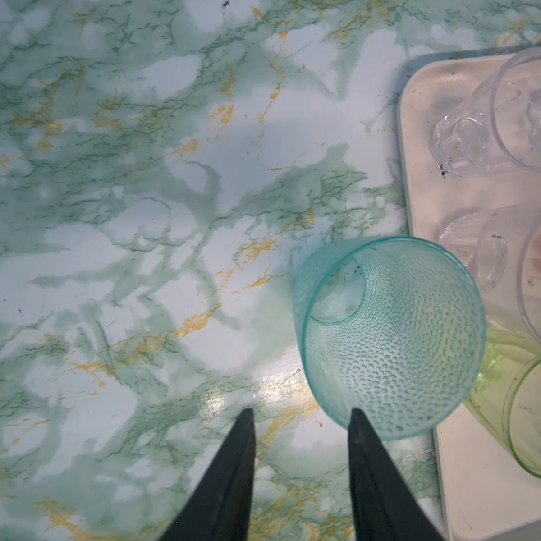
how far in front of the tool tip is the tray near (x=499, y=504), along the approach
That'd be 0.082 metres.
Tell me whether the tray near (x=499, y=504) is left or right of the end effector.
Hmm, right.
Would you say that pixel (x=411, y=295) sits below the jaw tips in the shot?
No.
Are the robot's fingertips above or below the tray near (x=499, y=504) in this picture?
In the picture, the robot's fingertips are above the tray near (x=499, y=504).
